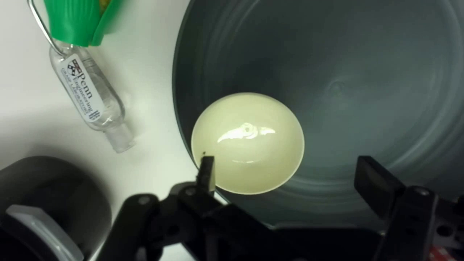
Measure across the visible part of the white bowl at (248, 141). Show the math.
Physical size ≈ 7.8 cm
Edge pixels: (210, 104), (286, 181)
Size in the image = √((286 − 210)² + (181 − 104)²) = 108 px
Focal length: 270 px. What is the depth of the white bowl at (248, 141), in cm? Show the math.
Distance = focal length × physical size / size in the image = 270 × 7.8 / 108 = 19.5 cm
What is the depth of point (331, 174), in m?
0.246
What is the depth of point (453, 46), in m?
0.200
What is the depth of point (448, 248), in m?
0.115
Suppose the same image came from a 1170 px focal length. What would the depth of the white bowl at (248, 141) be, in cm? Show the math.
Distance = focal length × physical size / size in the image = 1170 × 7.8 / 108 = 84.5 cm
